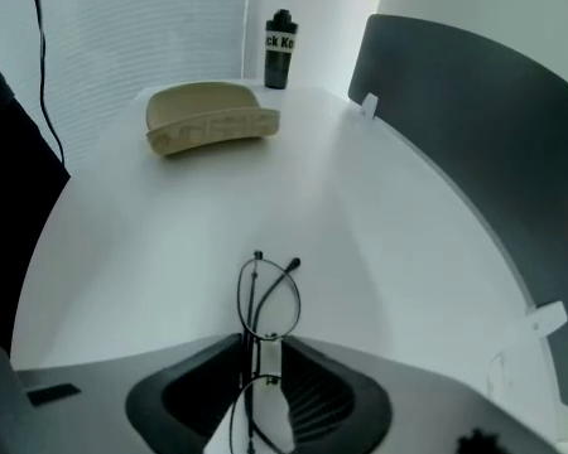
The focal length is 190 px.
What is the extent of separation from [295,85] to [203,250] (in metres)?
0.681

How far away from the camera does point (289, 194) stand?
7.81 inches

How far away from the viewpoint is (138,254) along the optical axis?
129 millimetres

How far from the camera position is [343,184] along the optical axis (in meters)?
0.227

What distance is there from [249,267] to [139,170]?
18.8 centimetres

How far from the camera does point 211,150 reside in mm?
233

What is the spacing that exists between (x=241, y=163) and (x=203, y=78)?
1.976 feet

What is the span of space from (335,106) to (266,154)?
343 millimetres

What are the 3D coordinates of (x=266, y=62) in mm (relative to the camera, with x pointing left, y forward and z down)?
(37, 448, -465)

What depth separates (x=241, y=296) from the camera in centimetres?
12.5

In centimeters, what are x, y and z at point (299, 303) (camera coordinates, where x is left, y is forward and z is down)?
(-1.2, 12.9, 5.4)

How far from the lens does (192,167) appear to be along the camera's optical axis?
206 millimetres

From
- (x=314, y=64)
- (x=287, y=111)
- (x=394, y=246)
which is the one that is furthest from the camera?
(x=314, y=64)

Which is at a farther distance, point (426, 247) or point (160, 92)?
point (160, 92)

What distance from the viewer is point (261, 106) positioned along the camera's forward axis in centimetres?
37.2

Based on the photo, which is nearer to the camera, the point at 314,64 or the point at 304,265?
the point at 304,265

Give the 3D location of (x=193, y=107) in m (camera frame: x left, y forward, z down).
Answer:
(0.124, 0.232, -0.173)

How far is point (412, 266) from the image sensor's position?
167 millimetres

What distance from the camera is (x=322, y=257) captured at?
6.15 inches

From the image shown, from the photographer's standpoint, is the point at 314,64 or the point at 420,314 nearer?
the point at 420,314

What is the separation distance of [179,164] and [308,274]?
19.4 centimetres

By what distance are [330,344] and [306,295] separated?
0.041m

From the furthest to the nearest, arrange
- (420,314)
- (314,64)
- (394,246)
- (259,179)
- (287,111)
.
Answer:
(314,64), (287,111), (259,179), (394,246), (420,314)
